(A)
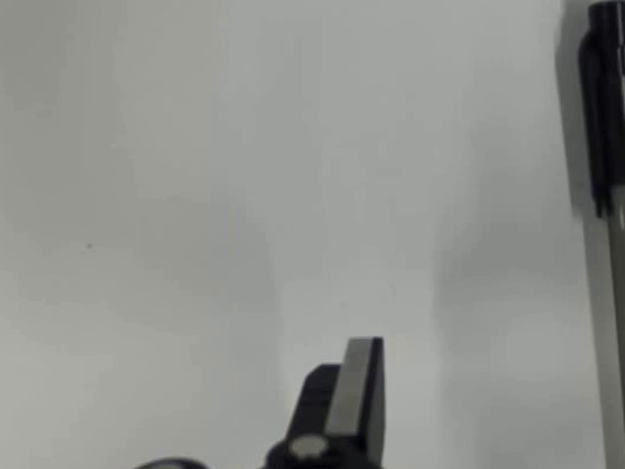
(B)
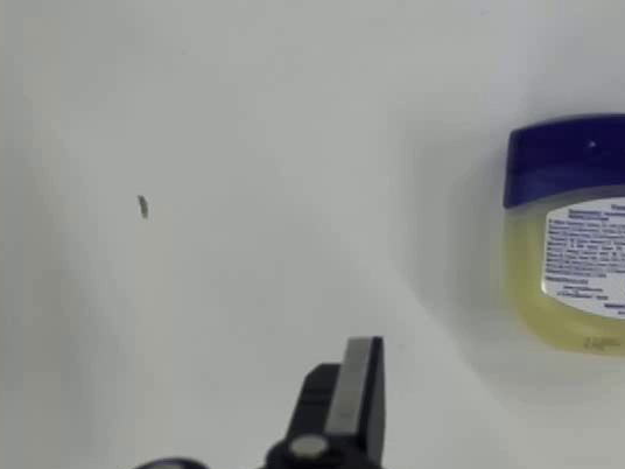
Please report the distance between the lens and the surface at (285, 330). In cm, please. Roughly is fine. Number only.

28

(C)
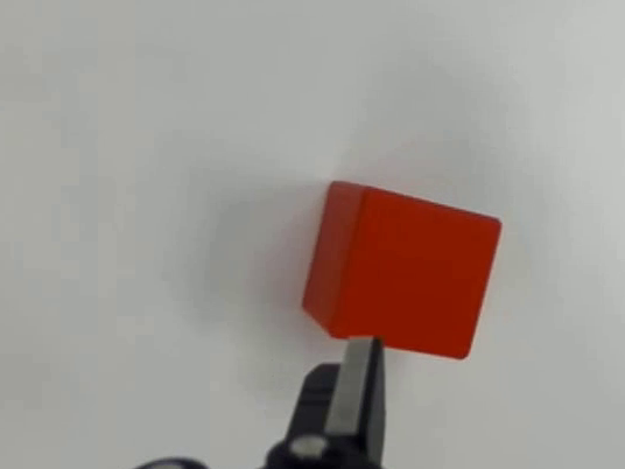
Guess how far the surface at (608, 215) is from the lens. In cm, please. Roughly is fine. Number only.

32

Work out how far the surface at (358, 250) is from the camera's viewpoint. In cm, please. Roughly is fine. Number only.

25

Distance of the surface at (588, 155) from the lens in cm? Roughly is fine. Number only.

32

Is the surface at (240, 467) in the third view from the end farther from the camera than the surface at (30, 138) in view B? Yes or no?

no

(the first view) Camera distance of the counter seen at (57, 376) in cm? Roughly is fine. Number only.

18

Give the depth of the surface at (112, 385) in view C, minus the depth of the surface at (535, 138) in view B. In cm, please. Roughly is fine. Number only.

8

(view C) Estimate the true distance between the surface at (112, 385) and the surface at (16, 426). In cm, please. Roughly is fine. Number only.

3

